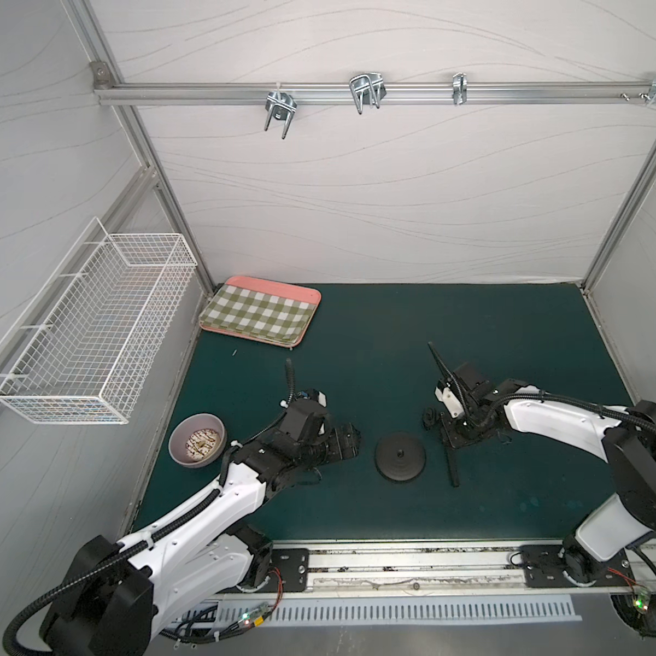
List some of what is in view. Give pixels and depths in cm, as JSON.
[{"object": "black round stand base", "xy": [397, 457], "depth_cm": 88.2}, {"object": "aluminium base rail", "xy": [330, 573], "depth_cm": 76.5}, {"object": "white wire basket", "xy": [86, 343], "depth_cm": 70.2}]
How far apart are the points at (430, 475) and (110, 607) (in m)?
0.605
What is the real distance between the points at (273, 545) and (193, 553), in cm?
24.2
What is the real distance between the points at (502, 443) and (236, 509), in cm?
46.3
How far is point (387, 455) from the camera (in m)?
0.885
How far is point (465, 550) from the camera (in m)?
0.790
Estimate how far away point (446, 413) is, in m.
0.838
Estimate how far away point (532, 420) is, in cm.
61.7
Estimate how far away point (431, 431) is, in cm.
93.2
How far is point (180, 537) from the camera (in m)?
0.467
